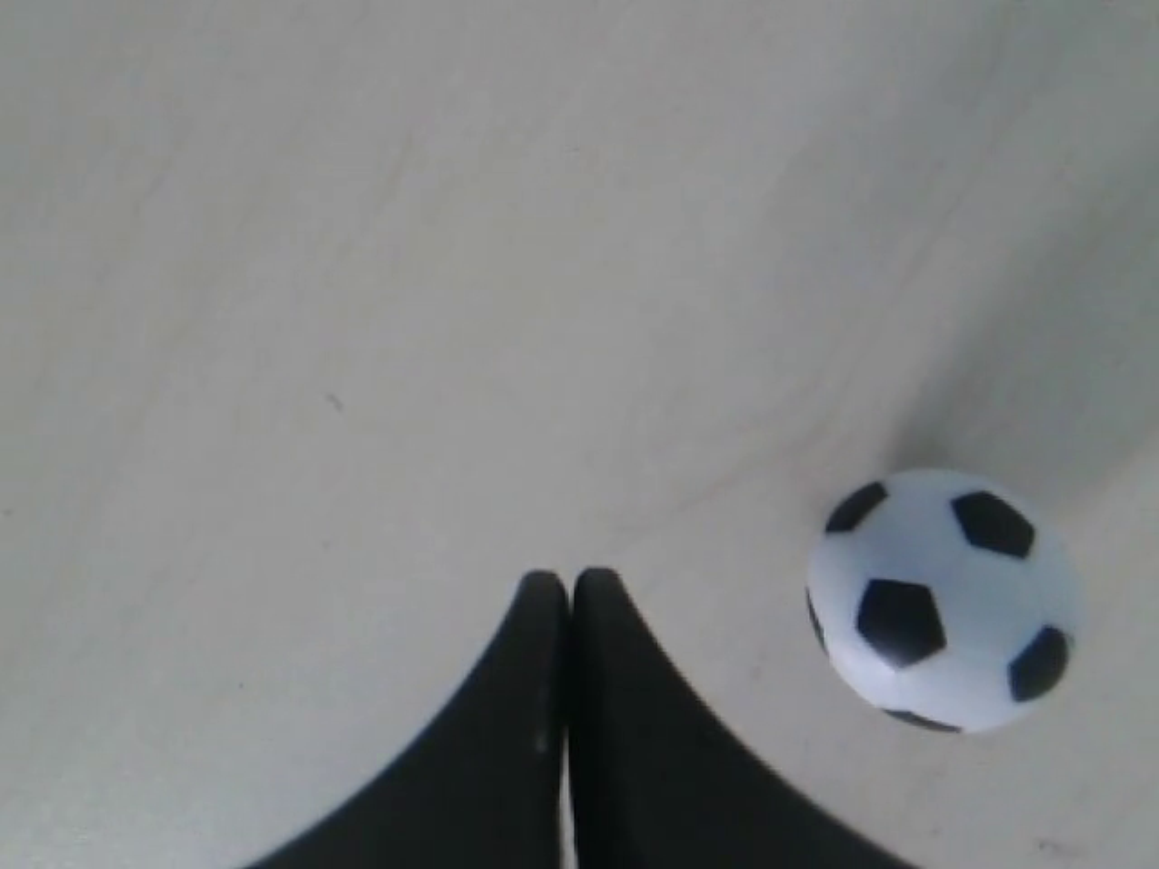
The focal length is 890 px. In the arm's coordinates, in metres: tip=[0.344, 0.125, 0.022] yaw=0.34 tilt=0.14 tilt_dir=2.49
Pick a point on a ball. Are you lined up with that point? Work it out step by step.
Ball: pixel (944, 589)
Where the gripper would land: (585, 545)
Gap right in the image: about 0.046 m
Gap up in the image: about 0.011 m (as if seen from straight overhead; perspective puts the point's pixel below the landing spot)
Image right, in the arm's axes = (cos(yaw), sin(yaw)) = (cos(0.34), sin(0.34)) = (0.943, 0.333)
Image up, in the arm's axes = (-sin(yaw), cos(yaw)) = (-0.333, 0.943)
Move = gap right * image right + gap up * image up = 0.046 * (0.943, 0.333) + 0.011 * (-0.333, 0.943) = (0.040, 0.026) m
New position = tip + move = (0.344, 0.125) + (0.040, 0.026) = (0.384, 0.151) m
Distance to move = sqrt(0.040^2 + 0.026^2) = 0.048 m
Lined up (within 0.02 m)? 0.048 >= 0.02, so no
